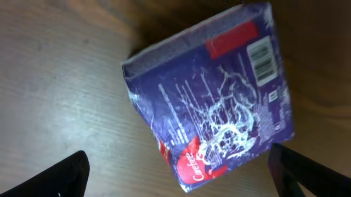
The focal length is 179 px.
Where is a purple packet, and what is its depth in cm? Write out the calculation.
Location: (213, 104)
Endpoints: (151, 128), (281, 62)
Span in the image = sqrt((281 - 151)**2 + (128 - 62)**2) = 146 px
Physical span ~ 11.1 cm
Distance from the camera = focal length * physical span / span in the image = 179 * 11.1 / 146 = 13.6 cm
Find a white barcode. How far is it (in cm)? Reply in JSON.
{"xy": [262, 62], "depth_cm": 13.0}
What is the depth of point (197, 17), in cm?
16.5
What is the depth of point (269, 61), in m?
0.131
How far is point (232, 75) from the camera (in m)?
0.128
